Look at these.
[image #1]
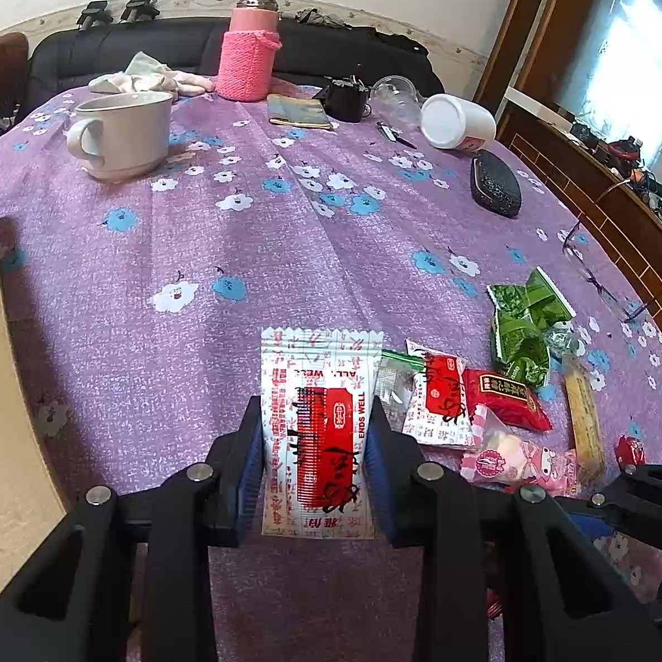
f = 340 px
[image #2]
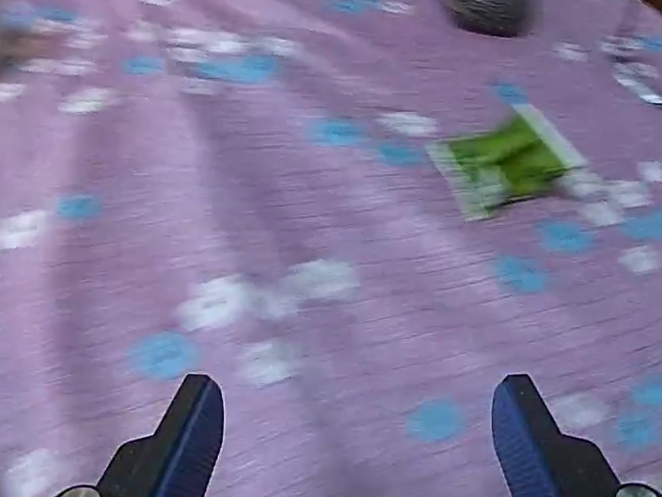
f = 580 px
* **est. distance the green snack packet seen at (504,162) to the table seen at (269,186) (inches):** 4.7
